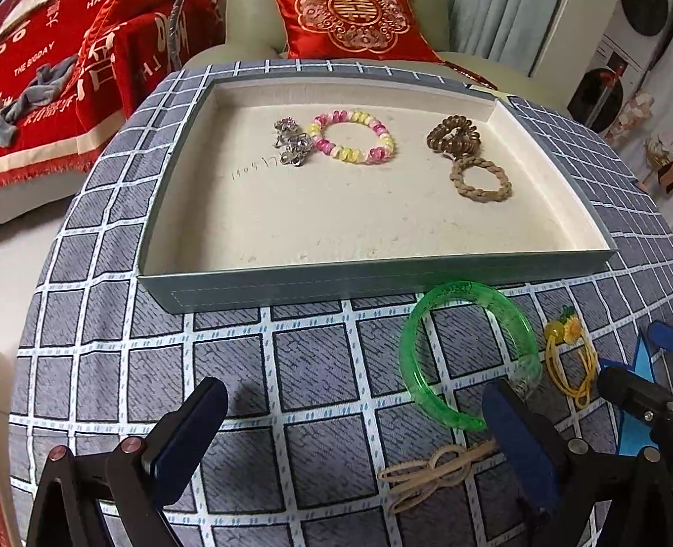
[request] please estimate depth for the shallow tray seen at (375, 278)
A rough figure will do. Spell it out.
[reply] five inches
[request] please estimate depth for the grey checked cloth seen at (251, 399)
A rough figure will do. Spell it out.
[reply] five inches
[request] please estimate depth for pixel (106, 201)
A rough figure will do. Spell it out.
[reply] seven inches
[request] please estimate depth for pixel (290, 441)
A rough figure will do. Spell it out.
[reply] four inches
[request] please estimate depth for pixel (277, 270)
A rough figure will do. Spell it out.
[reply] five inches
